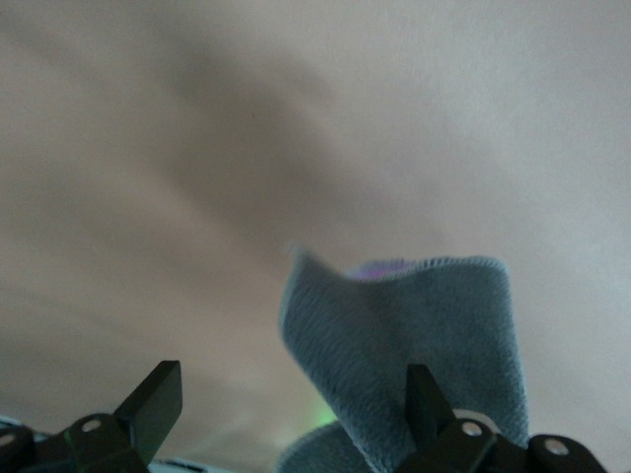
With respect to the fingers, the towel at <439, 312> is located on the right.
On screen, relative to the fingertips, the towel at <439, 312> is higher.
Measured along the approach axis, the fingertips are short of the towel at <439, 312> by 1 cm.
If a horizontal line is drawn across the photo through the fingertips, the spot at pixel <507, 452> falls below it.
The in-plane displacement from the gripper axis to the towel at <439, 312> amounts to 7 cm to the right and 3 cm up.
